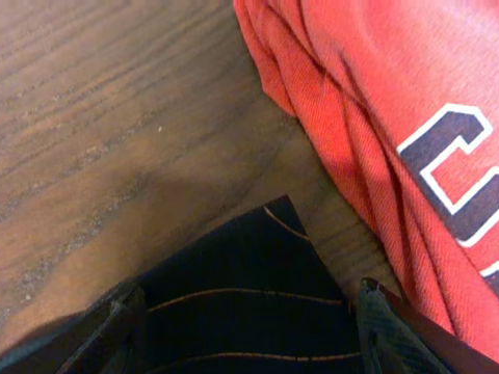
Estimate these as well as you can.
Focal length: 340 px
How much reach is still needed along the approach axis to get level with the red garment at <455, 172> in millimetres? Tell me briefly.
Around 8mm to go.

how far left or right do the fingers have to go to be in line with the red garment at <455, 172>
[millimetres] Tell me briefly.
Approximately 53mm right.

